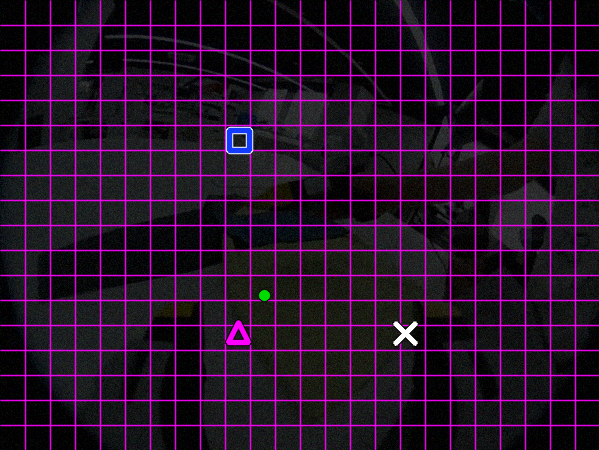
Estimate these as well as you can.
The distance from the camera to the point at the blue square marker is 2.33 meters.
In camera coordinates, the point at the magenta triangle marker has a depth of 0.18 meters.
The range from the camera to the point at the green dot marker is 0.23 meters.
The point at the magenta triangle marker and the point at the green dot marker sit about 0.07 meters from each other.
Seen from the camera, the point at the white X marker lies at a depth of 0.24 meters.
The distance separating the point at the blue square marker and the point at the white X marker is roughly 2.63 meters.
